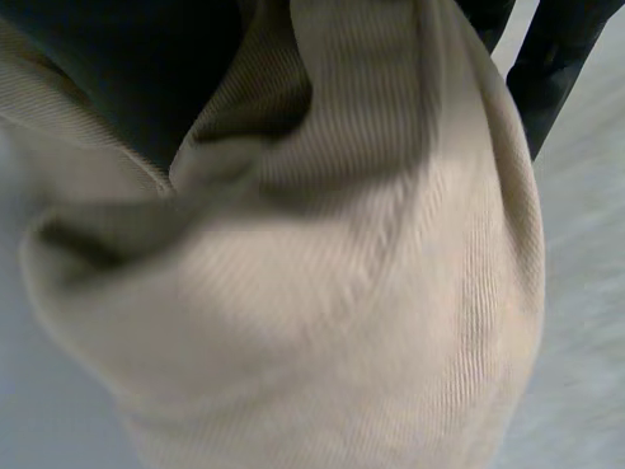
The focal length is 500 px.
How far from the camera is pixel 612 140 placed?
540 millimetres

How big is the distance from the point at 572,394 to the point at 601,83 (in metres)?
0.351

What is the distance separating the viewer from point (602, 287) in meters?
0.523

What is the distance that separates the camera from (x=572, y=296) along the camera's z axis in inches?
21.05

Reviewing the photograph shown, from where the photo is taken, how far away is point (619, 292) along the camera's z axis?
1.690ft

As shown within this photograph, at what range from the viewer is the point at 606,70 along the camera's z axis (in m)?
0.554

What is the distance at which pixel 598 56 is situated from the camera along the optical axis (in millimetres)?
561

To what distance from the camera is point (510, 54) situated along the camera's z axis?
23.83 inches

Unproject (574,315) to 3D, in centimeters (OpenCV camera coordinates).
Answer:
(28.4, 8.8, 53.1)

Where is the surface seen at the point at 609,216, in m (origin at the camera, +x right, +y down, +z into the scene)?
(0.325, -0.019, 0.530)

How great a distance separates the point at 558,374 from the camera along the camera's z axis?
53.0 centimetres

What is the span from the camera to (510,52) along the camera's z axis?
605mm

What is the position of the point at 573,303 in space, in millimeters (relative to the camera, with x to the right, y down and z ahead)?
(284, 75, 533)
